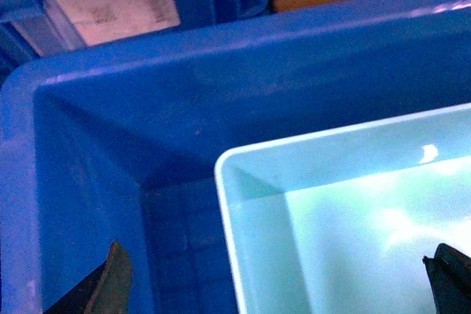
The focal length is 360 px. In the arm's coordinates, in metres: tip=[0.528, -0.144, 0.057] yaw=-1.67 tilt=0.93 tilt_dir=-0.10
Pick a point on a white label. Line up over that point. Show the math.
White label: pixel (113, 8)
Spot straight below the gripper: (269, 308)
Gap right in the image ≈ -0.126 m
Gap up in the image ≈ 0.247 m
Image right, in the arm's axes = (cos(yaw), sin(yaw)) = (cos(-1.67), sin(-1.67)) = (-0.099, -0.995)
Image up, in the arm's axes = (-sin(yaw), cos(yaw)) = (0.995, -0.099)
Move = gap right × image right + gap up × image up = -0.126 × (-0.099, -0.995) + 0.247 × (0.995, -0.099) = (0.258, 0.101) m
Goal = tip + move = (0.528, -0.144) + (0.258, 0.101) = (0.786, -0.043) m
Distance to move = √(0.258² + 0.101²) = 0.277 m
Lined up already (within 0.02 m)? 0.277 ≥ 0.02, so no
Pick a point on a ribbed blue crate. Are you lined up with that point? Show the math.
Ribbed blue crate: pixel (5, 19)
Spot straight below the gripper: (269, 308)
Gap right in the image ≈ -0.215 m
Gap up in the image ≈ 0.234 m
Image right, in the arm's axes = (cos(yaw), sin(yaw)) = (cos(-1.67), sin(-1.67)) = (-0.099, -0.995)
Image up, in the arm's axes = (-sin(yaw), cos(yaw)) = (0.995, -0.099)
Move = gap right × image right + gap up × image up = -0.215 × (-0.099, -0.995) + 0.234 × (0.995, -0.099) = (0.254, 0.191) m
Goal = tip + move = (0.528, -0.144) + (0.254, 0.191) = (0.782, 0.047) m
Distance to move = √(0.254² + 0.191²) = 0.318 m
Lined up (within 0.02 m)? 0.318 ≥ 0.02, so no
